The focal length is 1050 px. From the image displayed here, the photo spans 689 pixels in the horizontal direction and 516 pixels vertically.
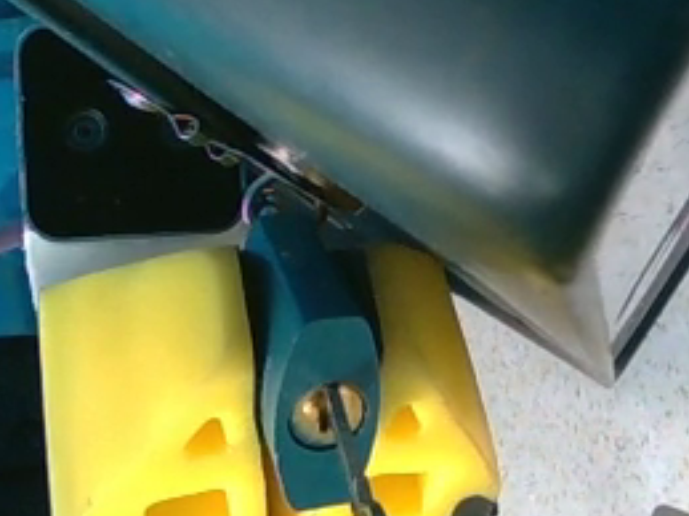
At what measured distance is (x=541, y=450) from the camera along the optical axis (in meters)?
0.496

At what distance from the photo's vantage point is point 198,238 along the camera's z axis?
20.4 centimetres

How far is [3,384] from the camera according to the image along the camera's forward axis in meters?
0.184

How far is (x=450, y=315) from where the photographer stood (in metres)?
0.134

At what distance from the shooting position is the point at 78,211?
0.197 meters

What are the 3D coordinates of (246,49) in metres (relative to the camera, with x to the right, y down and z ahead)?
(-0.005, -0.010, 0.050)

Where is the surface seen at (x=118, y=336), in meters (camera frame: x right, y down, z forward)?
(-0.027, 0.009, 0.125)

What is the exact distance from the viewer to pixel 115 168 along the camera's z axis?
0.199m

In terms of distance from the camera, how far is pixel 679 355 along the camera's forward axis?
340 mm

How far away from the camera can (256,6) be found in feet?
0.157

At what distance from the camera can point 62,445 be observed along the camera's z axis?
12.5 cm

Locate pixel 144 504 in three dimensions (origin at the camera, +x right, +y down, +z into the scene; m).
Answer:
(-0.023, 0.028, 0.121)
